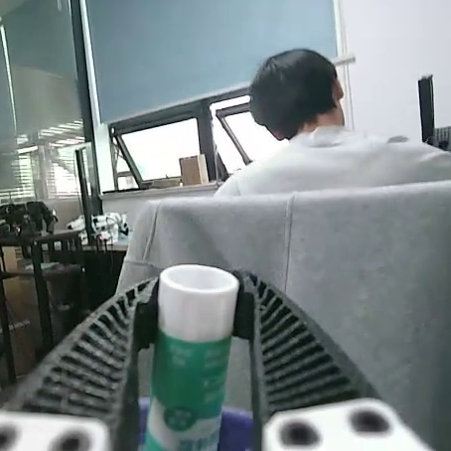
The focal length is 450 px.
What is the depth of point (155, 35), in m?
2.94
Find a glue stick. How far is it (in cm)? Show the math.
Pixel: (188, 373)
Edges: (153, 356), (227, 362)
Apparent size = sqrt((227 - 153)^2 + (362 - 356)^2) = 74 px
Real size ≈ 2.0 cm
Distance = focal length * real size / apparent size = 450 * 2.0 / 74 = 12.2 cm
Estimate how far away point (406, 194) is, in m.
0.45
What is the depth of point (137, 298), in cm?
11.9
